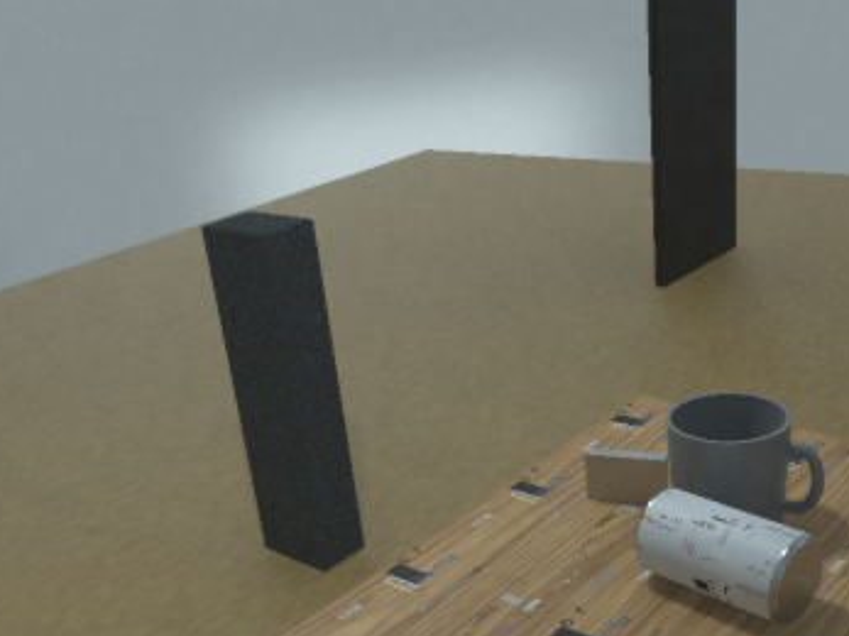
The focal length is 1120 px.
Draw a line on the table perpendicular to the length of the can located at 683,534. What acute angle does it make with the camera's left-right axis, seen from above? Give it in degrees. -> 40 degrees.
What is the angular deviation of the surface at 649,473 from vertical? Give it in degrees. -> 0 degrees.
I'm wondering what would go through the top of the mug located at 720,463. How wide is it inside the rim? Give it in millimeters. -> 90 mm.
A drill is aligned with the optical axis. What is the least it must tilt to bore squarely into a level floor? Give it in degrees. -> 71 degrees.
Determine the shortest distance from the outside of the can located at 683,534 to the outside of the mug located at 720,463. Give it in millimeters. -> 15 mm.
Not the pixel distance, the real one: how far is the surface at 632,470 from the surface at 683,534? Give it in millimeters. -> 151 mm.
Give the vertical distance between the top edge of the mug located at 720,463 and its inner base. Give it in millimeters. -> 87 mm.
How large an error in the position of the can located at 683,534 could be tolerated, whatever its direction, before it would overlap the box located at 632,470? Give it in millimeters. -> 70 mm.
